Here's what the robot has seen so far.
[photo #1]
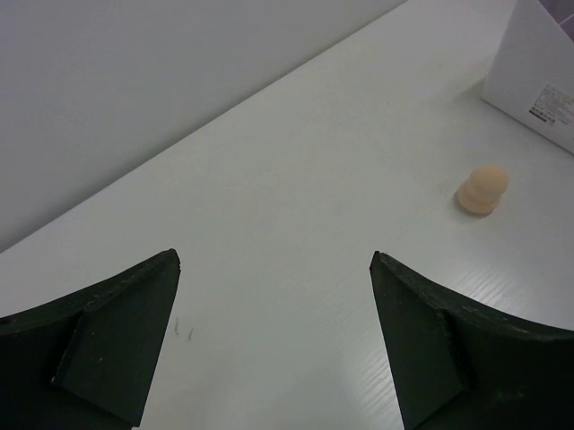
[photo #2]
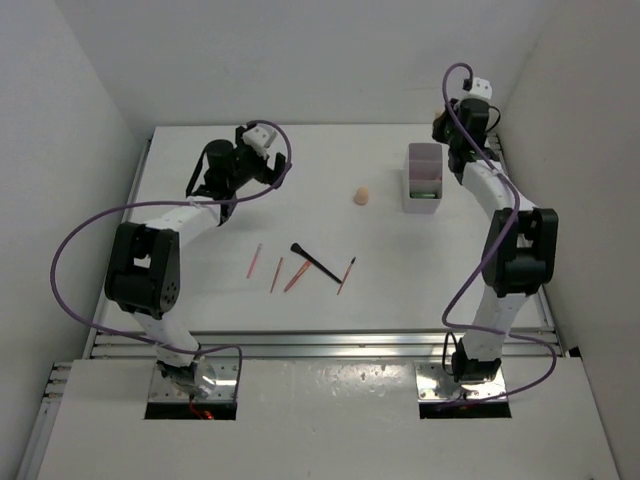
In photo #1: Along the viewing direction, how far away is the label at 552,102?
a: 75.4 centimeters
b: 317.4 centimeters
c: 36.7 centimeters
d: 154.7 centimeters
c

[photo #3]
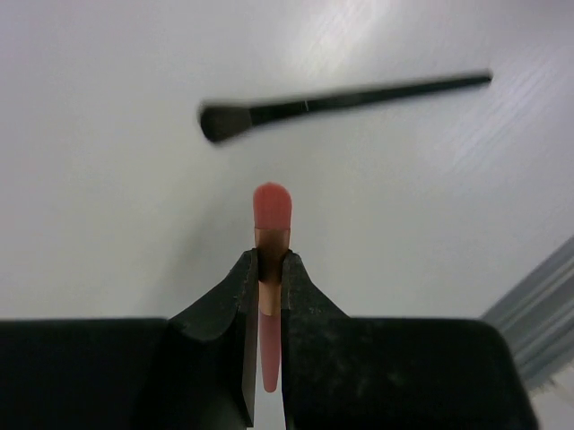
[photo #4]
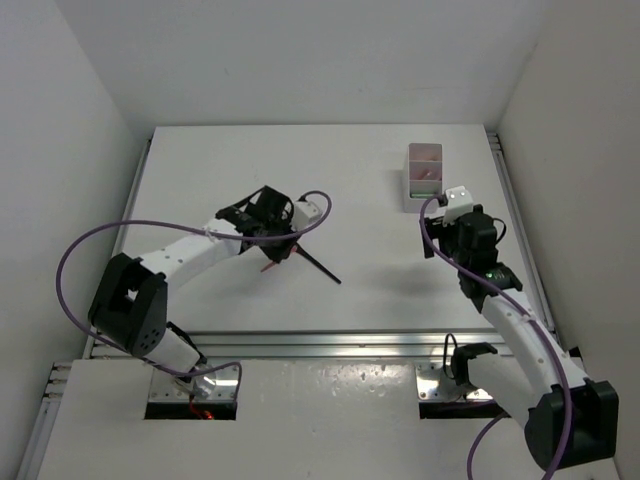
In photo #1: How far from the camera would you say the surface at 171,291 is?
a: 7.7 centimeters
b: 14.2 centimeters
b

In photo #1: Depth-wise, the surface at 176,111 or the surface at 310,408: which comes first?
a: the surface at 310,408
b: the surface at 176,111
a

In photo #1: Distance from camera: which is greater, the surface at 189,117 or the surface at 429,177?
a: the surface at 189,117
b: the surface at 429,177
a

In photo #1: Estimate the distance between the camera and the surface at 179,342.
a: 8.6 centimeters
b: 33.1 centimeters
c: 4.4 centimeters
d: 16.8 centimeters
b

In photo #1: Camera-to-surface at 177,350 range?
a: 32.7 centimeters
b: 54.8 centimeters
a

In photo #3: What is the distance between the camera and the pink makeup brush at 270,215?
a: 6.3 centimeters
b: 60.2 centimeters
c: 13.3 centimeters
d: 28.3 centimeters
c

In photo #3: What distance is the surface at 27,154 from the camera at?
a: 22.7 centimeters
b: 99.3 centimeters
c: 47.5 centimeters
a

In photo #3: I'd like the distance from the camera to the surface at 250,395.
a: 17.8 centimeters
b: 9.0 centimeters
b

